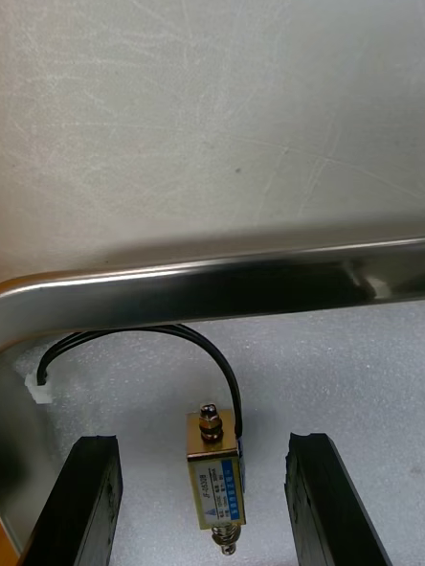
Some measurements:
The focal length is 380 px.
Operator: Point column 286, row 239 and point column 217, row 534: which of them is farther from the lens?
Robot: Point column 217, row 534.
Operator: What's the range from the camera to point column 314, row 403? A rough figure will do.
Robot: 0.11 m.
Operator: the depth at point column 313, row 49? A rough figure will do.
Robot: 0.08 m.
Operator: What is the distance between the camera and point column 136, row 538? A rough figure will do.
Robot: 0.13 m.
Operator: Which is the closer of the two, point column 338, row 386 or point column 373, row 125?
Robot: Point column 373, row 125.
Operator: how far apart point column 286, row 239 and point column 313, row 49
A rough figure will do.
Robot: 0.04 m.
